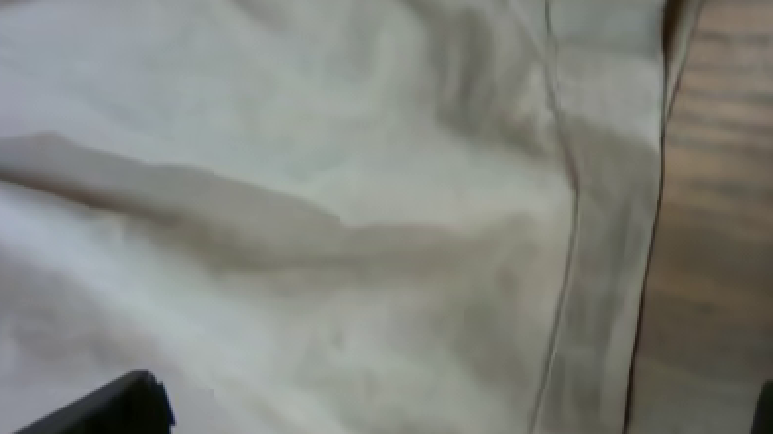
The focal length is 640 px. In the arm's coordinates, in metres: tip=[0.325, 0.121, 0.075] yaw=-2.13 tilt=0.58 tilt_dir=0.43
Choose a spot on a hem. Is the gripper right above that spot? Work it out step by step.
Hem: pixel (604, 275)
Where the gripper would land: (620, 270)
Gap right in the image ≈ -0.005 m
Gap up in the image ≈ -0.002 m
Image right, in the arm's axes = (cos(yaw), sin(yaw)) = (cos(-2.13), sin(-2.13)) = (-0.531, -0.848)
Image up, in the arm's axes = (-sin(yaw), cos(yaw)) = (0.848, -0.531)
Move = gap right × image right + gap up × image up = -0.005 × (-0.531, -0.848) + (-0.002) × (0.848, -0.531) = (0.001, 0.005) m
New position = tip + move = (0.325, 0.121) + (0.001, 0.005) = (0.326, 0.126) m
Length of the move = √(0.001² + 0.005²) = 0.005 m
Lined up (within 0.02 m)? 0.005 < 0.02, so yes
